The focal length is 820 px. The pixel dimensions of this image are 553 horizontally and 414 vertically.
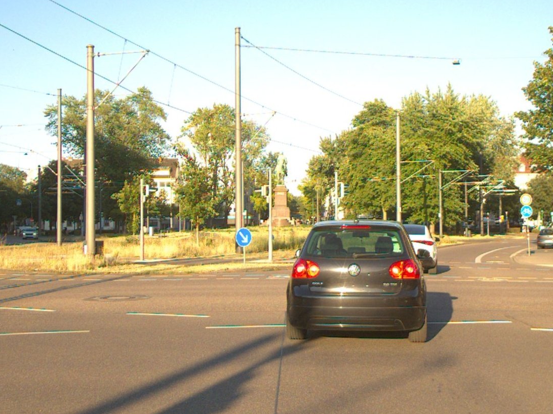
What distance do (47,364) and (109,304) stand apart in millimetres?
6405

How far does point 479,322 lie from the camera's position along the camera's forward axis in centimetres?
1189

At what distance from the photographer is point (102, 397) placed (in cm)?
693

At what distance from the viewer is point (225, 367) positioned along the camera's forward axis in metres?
8.33

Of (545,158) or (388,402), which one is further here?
(545,158)

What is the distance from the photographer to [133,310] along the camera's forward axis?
1395 centimetres

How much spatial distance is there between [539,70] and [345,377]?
45.9 meters

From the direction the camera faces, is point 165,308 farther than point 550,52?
No

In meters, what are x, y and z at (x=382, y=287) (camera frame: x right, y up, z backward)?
(1.20, -0.88, -9.25)

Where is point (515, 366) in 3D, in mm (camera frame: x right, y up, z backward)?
(2442, -1554, -8345)

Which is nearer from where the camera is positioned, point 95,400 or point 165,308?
point 95,400

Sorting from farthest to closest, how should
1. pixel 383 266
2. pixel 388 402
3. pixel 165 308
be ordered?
pixel 165 308
pixel 383 266
pixel 388 402

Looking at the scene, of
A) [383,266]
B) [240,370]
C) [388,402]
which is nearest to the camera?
[388,402]

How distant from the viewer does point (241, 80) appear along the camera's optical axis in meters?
43.2

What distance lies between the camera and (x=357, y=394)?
699 centimetres

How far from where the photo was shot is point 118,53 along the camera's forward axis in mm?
27907

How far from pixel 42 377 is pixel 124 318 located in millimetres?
4782

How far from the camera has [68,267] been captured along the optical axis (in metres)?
26.5

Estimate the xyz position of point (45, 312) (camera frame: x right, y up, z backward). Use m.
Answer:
(-3.88, -1.70, -13.77)

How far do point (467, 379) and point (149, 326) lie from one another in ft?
17.3

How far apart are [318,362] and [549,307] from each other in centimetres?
667

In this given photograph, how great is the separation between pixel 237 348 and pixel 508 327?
13.5 feet

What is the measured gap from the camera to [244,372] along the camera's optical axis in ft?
26.3
